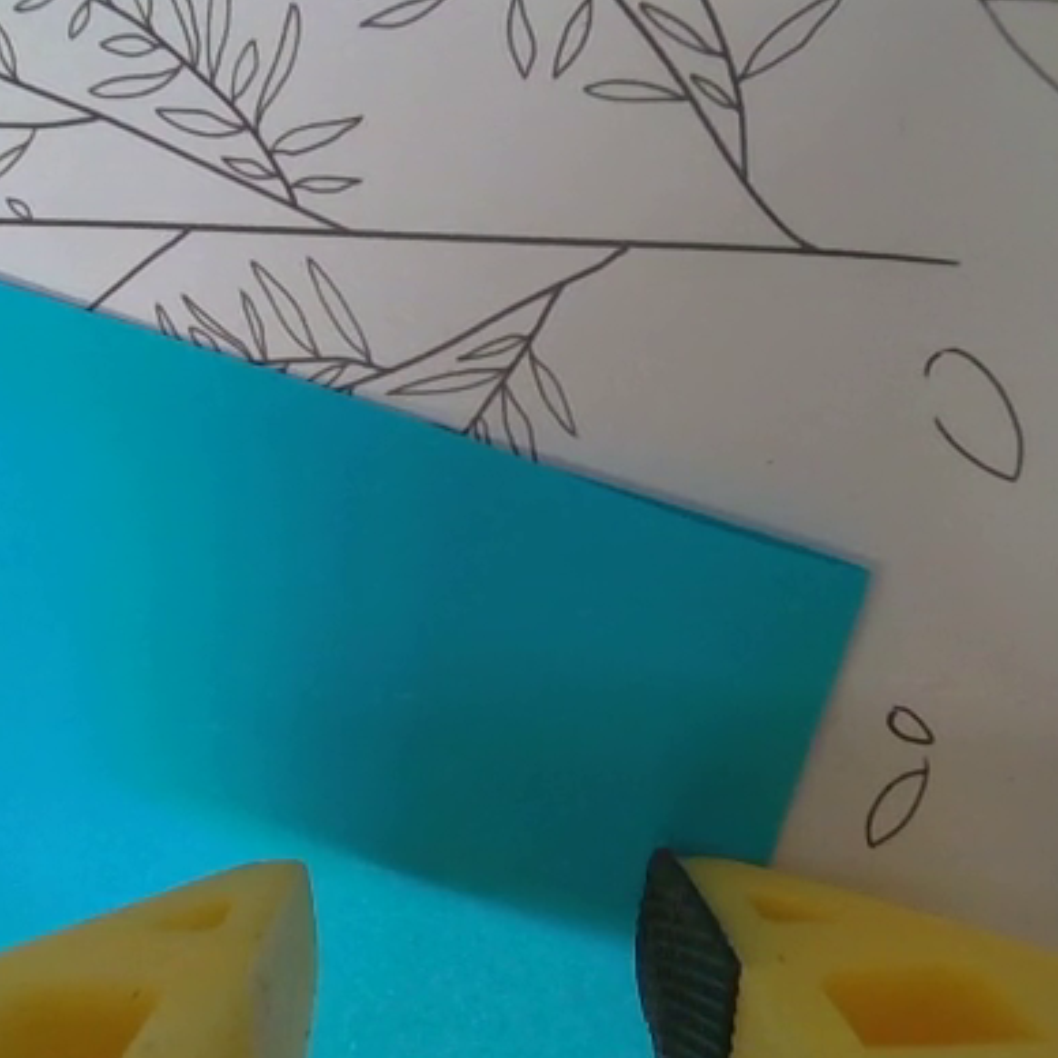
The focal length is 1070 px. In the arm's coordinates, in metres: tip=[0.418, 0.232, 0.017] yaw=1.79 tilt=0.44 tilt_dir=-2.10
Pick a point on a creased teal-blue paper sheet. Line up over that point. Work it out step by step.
Creased teal-blue paper sheet: at (219, 614)
Spot straight below the gripper: (508, 880)
Error right in the image ≈ -0.029 m
Error up in the image ≈ 0.023 m
Image right, in the arm's axes = (cos(yaw), sin(yaw)) = (cos(1.79), sin(1.79)) = (-0.217, 0.976)
Image up, in the arm's axes = (-sin(yaw), cos(yaw)) = (-0.976, -0.217)
Move = error right × image right + error up × image up = -0.029 × (-0.217, 0.976) + 0.023 × (-0.976, -0.217) = (-0.016, -0.033) m
Target = tip + move = (0.418, 0.232) + (-0.016, -0.033) = (0.402, 0.199) m
Length of the move = √((-0.016)² + (-0.033)²) = 0.037 m
Lined up before the move (within 0.02 m)? 0.037 ≥ 0.02, so no
